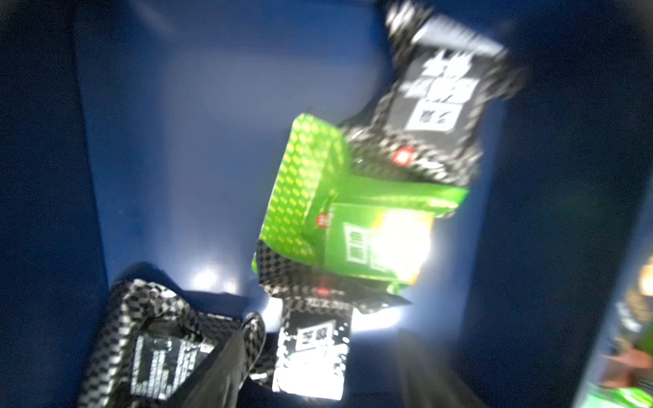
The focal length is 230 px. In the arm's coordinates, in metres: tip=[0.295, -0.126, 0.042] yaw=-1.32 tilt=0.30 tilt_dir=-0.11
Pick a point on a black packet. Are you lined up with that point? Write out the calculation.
Black packet: at (314, 349)
Spot straight below the gripper: (320, 323)
Error right in the image ≈ -0.003 m
Error up in the image ≈ -0.012 m
Image right, in the arm's axes = (cos(yaw), sin(yaw)) = (cos(-1.32), sin(-1.32)) = (0.248, -0.969)
Image up, in the arm's axes = (-sin(yaw), cos(yaw)) = (0.969, 0.248)
Move = error right × image right + error up × image up = -0.003 × (0.248, -0.969) + (-0.012) × (0.969, 0.248) = (-0.012, 0.000) m
New position = tip + move = (0.295, -0.126) + (-0.012, 0.000) = (0.283, -0.126) m
Distance to move = √((-0.012)² + 0.000²) = 0.012 m
Lined up (within 0.02 m)? 0.012 < 0.02, so yes
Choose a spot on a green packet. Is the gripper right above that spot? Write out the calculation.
Green packet: at (353, 230)
Spot straight below the gripper: (320, 323)
Error right in the image ≈ 0.014 m
Error up in the image ≈ 0.042 m
Image right, in the arm's axes = (cos(yaw), sin(yaw)) = (cos(-1.32), sin(-1.32)) = (0.248, -0.969)
Image up, in the arm's axes = (-sin(yaw), cos(yaw)) = (0.969, 0.248)
Move = error right × image right + error up × image up = 0.014 × (0.248, -0.969) + 0.042 × (0.969, 0.248) = (0.044, -0.003) m
New position = tip + move = (0.295, -0.126) + (0.044, -0.003) = (0.339, -0.129) m
Distance to move = √(0.044² + (-0.003)²) = 0.044 m
Lined up (within 0.02 m)? 0.044 ≥ 0.02, so no
